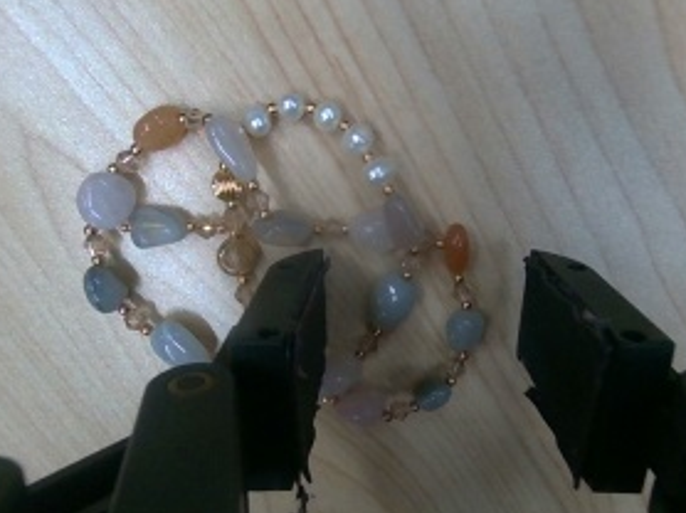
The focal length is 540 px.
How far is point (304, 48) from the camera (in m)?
0.10
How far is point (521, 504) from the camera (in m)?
0.13
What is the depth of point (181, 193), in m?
0.10
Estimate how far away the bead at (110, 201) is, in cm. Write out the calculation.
Actual size ~ 1.1 cm
Edges: (77, 201), (134, 201)
Size in pixels = 134 - 77 = 57 px
Depth = focal length * actual size / size in pixels = 540 * 1.1 / 57 = 10.4 cm
